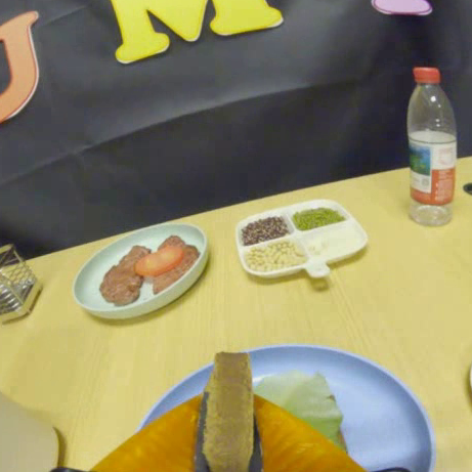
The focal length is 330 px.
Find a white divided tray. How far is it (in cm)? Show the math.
Location: (329, 243)
Opposite edges: (238, 254), (362, 229)
Apparent span = sqrt((362 - 238)^2 + (254 - 229)^2) = 126 px
Real span: about 16.7 cm
Depth = focal length * real span / apparent span = 330 * 16.7 / 126 = 43.7 cm
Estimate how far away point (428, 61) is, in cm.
55.6
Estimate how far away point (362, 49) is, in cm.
54.9
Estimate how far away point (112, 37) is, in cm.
50.4
